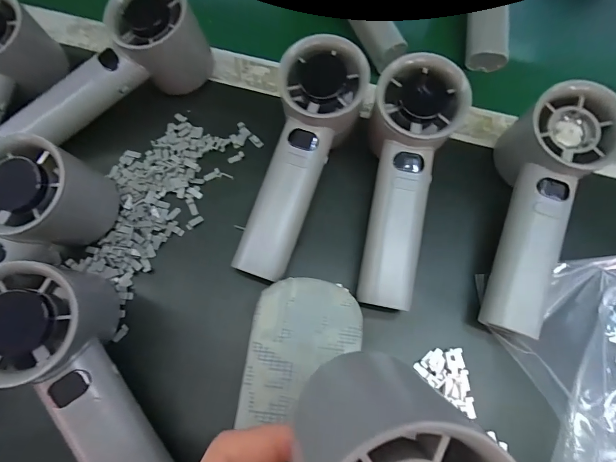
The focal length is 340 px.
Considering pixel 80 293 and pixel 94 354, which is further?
pixel 80 293

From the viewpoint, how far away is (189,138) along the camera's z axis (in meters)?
0.26

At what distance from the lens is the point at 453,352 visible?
21.4 centimetres

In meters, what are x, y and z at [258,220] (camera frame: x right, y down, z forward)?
(-0.032, -0.007, 0.218)

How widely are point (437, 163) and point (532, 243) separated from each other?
4.75 inches

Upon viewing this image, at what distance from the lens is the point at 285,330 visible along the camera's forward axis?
186mm

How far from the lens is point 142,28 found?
23.2 centimetres

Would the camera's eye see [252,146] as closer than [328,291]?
No

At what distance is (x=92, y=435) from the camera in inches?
6.61

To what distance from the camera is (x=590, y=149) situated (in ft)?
0.70

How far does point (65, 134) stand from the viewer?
0.786 ft

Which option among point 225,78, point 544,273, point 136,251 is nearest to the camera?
point 544,273

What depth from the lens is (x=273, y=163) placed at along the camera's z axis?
22.6 centimetres

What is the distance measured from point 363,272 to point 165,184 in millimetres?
153

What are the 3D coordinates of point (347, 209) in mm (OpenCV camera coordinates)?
(31, -17, 269)

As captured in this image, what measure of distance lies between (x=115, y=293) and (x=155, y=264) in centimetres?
2.9

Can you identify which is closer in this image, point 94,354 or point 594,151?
point 94,354

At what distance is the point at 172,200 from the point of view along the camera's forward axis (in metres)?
0.25

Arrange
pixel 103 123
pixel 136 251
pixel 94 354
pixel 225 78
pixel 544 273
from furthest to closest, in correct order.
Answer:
pixel 225 78
pixel 103 123
pixel 136 251
pixel 544 273
pixel 94 354

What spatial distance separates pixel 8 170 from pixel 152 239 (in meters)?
0.08

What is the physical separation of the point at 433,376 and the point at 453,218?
0.13m

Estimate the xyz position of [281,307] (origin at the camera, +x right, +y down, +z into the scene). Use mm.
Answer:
(-15, 43, 192)
